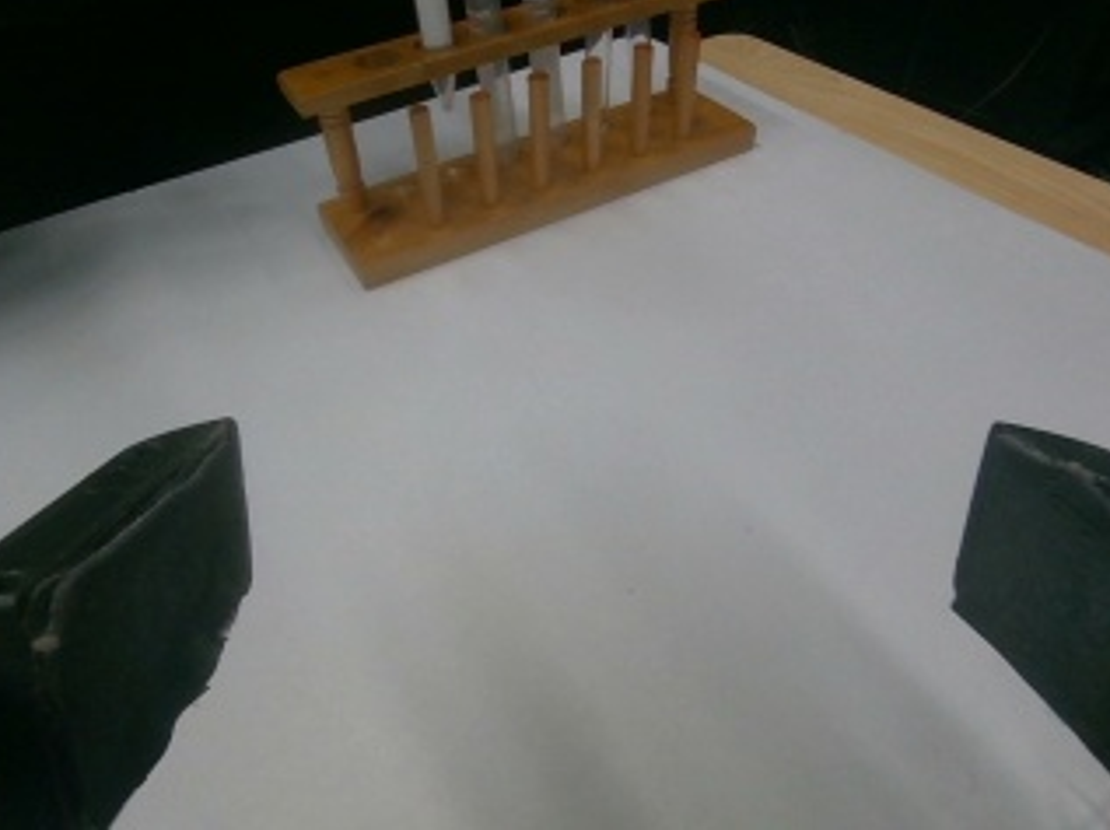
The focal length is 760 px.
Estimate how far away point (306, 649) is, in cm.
24.0
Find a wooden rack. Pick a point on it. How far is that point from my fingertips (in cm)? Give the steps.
Where the fingertips would meet: pixel (584, 453), depth ≈ 11.2 cm
Wooden rack: pixel (407, 222), depth ≈ 38.4 cm
Forward = object depth - fingertip depth = 38.4 - 11.2 = 27.2 cm
Right of the fingertips ≈ -6.7 cm
Down from the fingertips ≈ -10.0 cm
Distance = sqrt(forward^2 + right^2 + down^2) = sqrt(27.2^2 + (-6.7)^2 + (-10.0)^2) = 29.7 cm
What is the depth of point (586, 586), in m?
0.249
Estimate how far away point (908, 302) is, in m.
0.335
